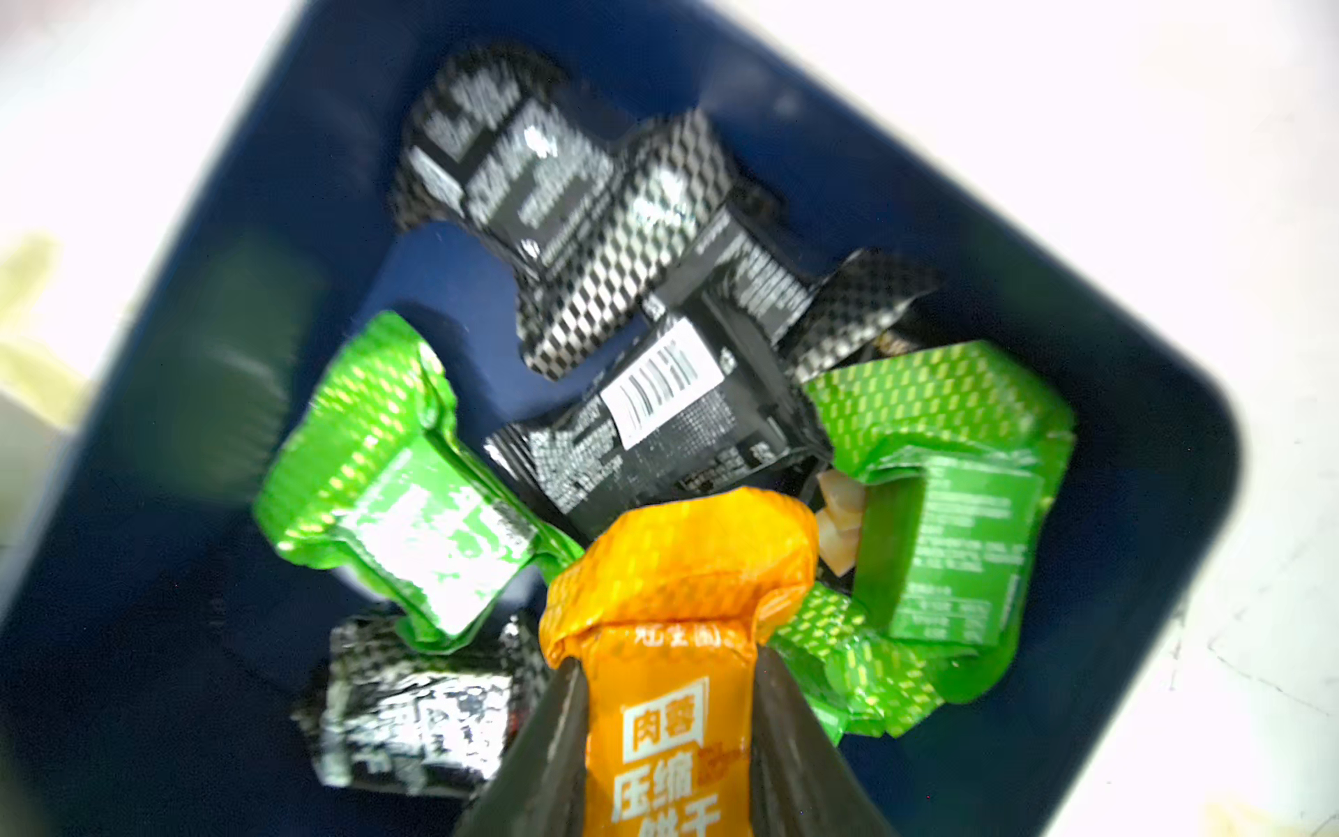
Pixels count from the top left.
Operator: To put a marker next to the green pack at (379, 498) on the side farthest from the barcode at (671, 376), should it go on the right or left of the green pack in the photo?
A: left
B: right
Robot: A
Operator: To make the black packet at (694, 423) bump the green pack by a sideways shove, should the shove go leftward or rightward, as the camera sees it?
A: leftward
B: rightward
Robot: A
